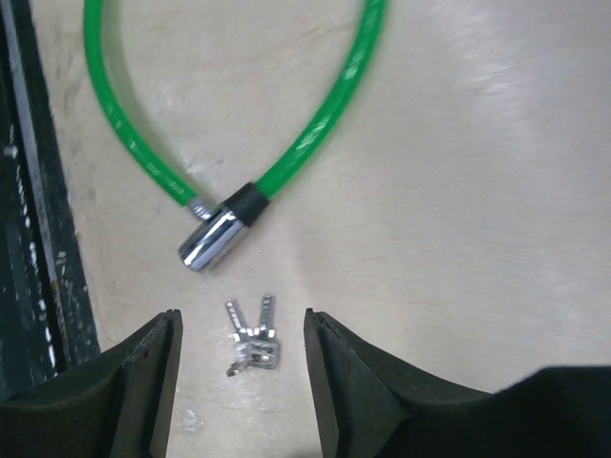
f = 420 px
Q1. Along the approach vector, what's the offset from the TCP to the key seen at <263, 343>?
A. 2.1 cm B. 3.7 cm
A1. B

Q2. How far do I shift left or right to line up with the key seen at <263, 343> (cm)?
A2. Right 1.0 cm

